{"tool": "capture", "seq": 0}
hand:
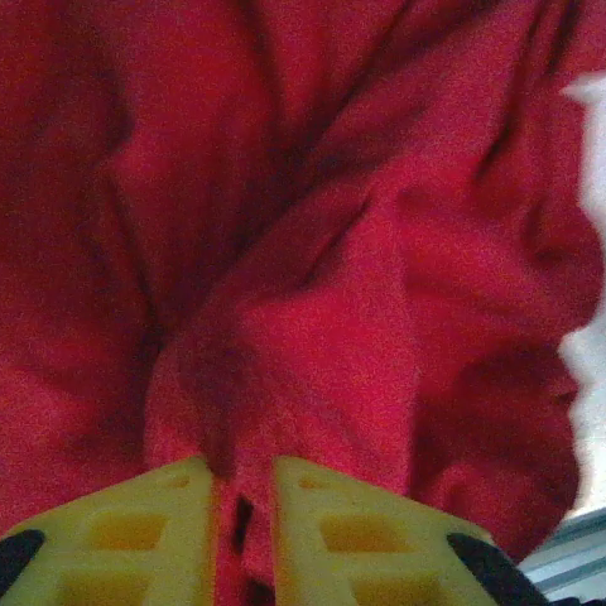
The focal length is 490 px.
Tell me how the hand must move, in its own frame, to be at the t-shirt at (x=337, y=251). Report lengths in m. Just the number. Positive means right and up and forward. [+0.026, +0.022, +0.063]
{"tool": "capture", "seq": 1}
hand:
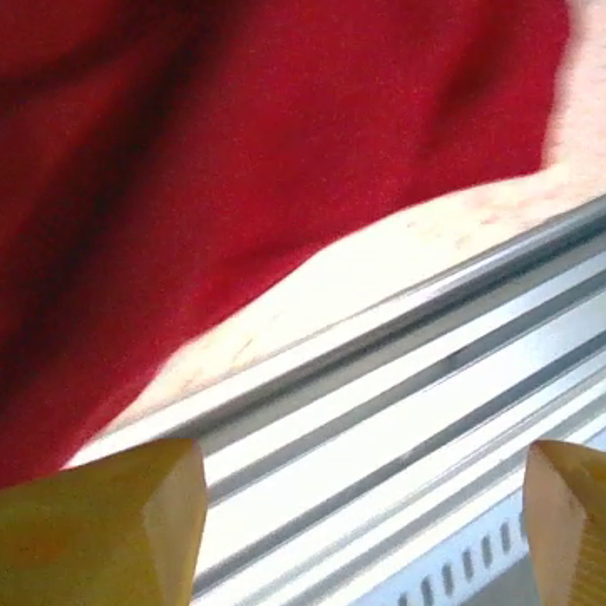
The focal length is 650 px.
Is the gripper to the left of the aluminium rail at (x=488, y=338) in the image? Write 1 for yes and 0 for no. 1
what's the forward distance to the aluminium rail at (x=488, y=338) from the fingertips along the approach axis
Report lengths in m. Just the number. 0.141
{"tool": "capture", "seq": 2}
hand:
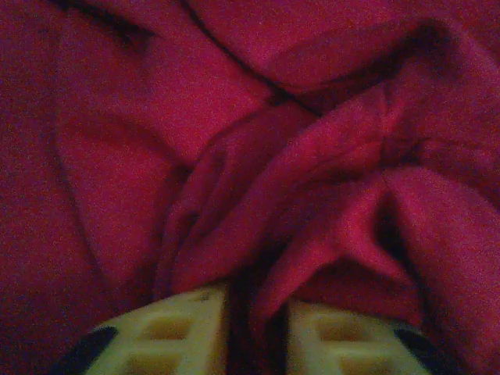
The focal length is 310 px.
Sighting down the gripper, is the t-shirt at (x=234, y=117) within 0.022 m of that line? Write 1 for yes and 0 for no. 0
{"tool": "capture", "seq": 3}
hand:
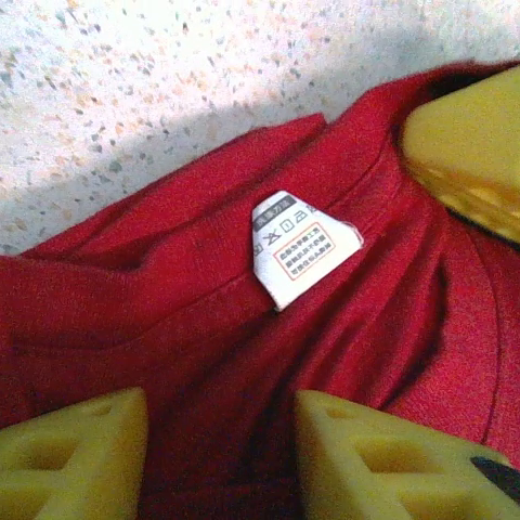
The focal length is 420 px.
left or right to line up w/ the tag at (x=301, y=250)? right
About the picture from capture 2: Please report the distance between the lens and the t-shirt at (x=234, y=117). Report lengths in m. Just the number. 0.102
